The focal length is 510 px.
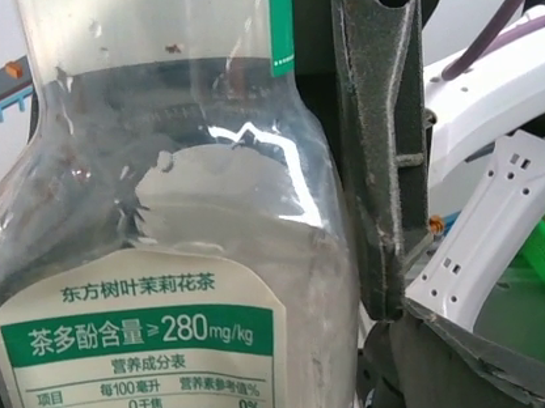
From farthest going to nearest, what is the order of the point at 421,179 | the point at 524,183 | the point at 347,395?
the point at 524,183
the point at 421,179
the point at 347,395

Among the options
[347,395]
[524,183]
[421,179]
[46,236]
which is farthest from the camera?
[524,183]

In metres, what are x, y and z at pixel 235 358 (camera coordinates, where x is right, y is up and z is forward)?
(-0.005, -0.022, 0.071)

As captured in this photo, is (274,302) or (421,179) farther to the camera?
(421,179)

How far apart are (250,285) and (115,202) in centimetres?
2.1

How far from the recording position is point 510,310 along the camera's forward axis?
754 mm

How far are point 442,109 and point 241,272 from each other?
263 millimetres

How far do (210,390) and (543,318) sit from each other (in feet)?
2.624

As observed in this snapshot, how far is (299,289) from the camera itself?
7.2cm

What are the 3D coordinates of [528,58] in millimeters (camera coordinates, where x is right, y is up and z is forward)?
(158, 90, 330)

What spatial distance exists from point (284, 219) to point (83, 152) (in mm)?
28

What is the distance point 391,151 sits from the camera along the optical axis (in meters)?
0.092

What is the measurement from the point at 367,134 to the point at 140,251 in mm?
48

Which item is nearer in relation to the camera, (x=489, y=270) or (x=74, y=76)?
(x=74, y=76)

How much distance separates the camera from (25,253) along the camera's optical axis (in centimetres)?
6.5

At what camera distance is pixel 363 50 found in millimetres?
109

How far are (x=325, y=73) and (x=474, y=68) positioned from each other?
0.211m

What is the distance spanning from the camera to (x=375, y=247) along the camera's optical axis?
7.8cm

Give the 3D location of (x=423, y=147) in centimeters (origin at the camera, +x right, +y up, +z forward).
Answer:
(4.0, 1.5, 14.0)

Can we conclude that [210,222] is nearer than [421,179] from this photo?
Yes

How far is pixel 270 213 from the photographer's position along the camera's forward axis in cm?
6.9

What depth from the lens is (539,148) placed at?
1.367 ft

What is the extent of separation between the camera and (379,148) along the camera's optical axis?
9.2 cm
